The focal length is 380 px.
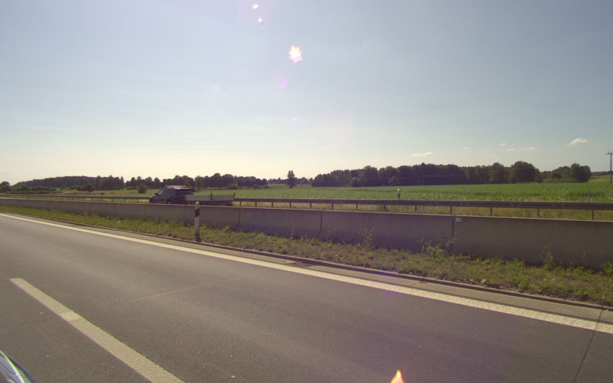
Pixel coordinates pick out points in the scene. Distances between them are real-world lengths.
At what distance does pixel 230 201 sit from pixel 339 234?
14207 mm

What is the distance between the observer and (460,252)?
23.4 feet

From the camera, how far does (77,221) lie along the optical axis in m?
19.3

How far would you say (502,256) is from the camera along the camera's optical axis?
662cm

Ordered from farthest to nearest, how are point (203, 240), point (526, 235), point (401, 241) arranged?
point (203, 240)
point (401, 241)
point (526, 235)

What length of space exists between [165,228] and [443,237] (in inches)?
387

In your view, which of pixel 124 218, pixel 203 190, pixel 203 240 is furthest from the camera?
pixel 203 190

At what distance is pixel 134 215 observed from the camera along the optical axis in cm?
1761

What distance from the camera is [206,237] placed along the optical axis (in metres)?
11.6

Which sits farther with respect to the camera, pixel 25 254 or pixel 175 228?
pixel 175 228

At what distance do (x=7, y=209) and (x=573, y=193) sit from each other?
59.2m

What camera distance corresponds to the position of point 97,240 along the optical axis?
12.1m

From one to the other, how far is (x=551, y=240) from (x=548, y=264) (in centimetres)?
43

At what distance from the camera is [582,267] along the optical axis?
5791mm

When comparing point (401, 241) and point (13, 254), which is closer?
point (401, 241)

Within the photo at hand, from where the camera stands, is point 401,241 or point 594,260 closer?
point 594,260

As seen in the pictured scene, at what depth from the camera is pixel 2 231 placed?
15583 millimetres

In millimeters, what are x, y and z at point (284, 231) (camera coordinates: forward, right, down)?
(10573, -591, 1088)

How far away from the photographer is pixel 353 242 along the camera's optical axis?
888cm

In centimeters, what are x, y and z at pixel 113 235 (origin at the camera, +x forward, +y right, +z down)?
(1345, -675, 151)

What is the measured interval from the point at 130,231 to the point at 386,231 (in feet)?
34.8

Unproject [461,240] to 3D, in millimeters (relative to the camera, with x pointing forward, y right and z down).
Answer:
(7272, 3021, 925)

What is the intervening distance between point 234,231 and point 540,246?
8476 millimetres
